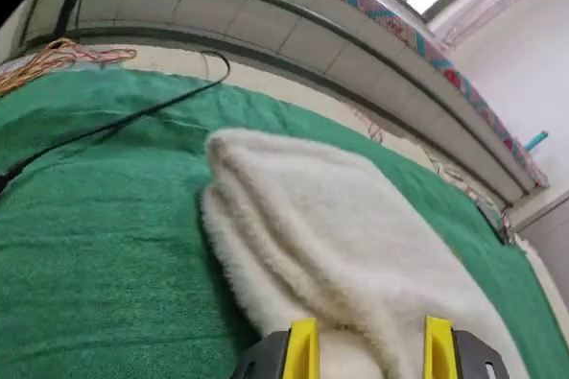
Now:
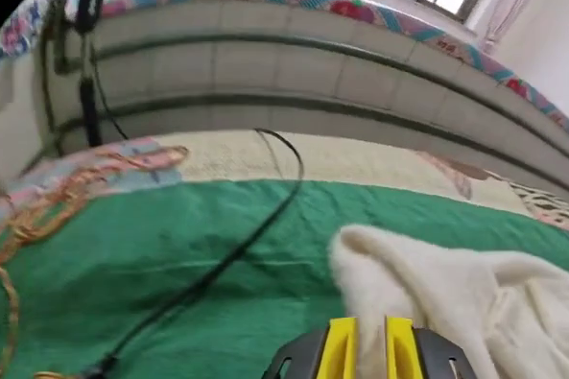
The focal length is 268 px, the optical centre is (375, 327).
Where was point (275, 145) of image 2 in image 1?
[212, 61]
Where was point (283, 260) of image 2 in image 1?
[190, 123]
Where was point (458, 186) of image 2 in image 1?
[371, 132]
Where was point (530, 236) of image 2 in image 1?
[431, 185]
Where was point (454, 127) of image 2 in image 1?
[385, 102]
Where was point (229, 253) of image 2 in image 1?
[146, 109]
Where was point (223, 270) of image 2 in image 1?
[137, 119]
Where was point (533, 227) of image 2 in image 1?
[437, 181]
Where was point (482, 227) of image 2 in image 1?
[384, 158]
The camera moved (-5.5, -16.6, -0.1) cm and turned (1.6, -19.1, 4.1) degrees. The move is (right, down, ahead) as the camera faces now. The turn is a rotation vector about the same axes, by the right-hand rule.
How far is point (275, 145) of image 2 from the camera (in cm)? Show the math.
Match in image 1: (212, 61)
Lens distortion: too large to triangulate
Depth by eye ≈ 46.2 cm
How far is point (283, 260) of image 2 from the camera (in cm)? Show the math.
Match in image 1: (190, 123)
Lens distortion: too large to triangulate
Depth by eye ≈ 32.6 cm
